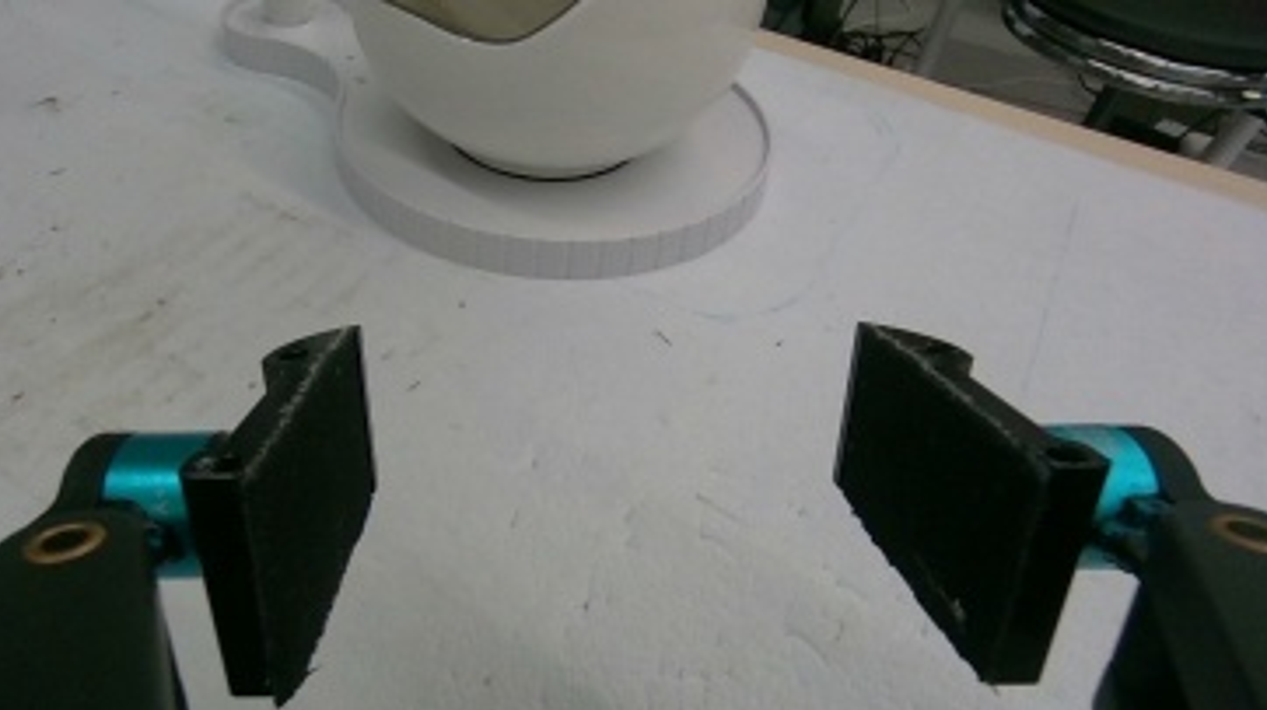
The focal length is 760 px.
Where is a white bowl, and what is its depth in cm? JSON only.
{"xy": [565, 99], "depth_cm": 21.8}
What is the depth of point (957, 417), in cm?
8.5
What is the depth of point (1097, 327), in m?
0.247
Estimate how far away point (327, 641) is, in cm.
16.4
